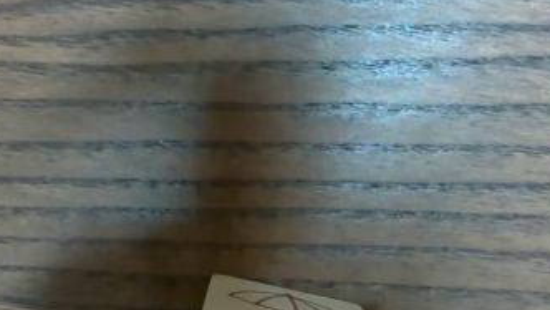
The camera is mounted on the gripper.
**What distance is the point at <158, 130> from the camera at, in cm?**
10.5 centimetres.

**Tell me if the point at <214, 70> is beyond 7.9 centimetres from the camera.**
Yep.

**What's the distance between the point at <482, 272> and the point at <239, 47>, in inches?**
2.6 inches.

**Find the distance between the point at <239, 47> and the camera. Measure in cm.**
10.4 centimetres.

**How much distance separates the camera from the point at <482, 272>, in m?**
0.108 metres.

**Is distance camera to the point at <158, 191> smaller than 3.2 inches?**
Nope.

